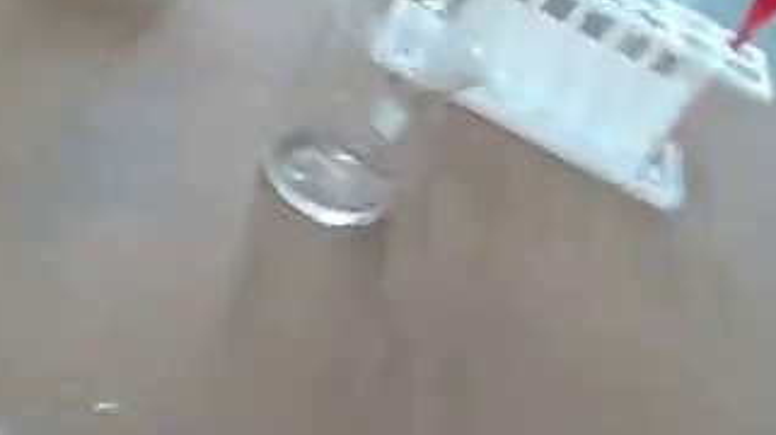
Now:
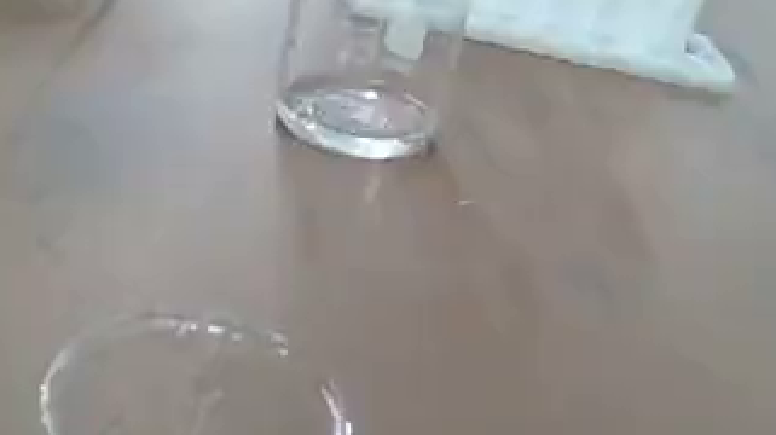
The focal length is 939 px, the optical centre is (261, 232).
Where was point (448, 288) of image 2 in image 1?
[340, 359]
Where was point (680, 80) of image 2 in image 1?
[633, 191]
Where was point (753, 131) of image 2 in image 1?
[672, 258]
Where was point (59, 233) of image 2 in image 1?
[59, 243]
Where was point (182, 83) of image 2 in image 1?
[199, 108]
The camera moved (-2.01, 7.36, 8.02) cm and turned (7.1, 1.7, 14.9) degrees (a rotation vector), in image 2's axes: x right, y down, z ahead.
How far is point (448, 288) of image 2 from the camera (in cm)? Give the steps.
In image 1: (340, 359)
Lens distortion: small
With the camera's turn undone = (340, 359) rotated by (-7.1, -1.7, -14.9) degrees = (360, 457)
Disparity in y = 457 − 288 = 169 px
Pixels from centre = 457 − 232 = 225 px
Depth = (focal length × move down − pixels from centre × move ahead) / disparity = (939 × 7.36 − 225 × 8.02) / 169 = (6911.04 − 1804.5) / 169 = 5106.54 / 169 = 30.2 cm
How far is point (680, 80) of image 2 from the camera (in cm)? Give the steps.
In image 1: (633, 191)
Lens distortion: small
With the camera's turn undone = (633, 191) rotated by (-7.1, -1.7, -14.9) degrees = (592, 217)
Disparity in y = 217 − 80 = 137 px
Pixels from centre = 217 − 232 = -15 px
Depth = (focal length × move down − pixels from centre × move ahead) / disparity = (939 × 7.36 − (-15) × 8.02) / 137 = (6911.04 − (-120.3)) / 137 = 7031.34 / 137 = 51.3 cm
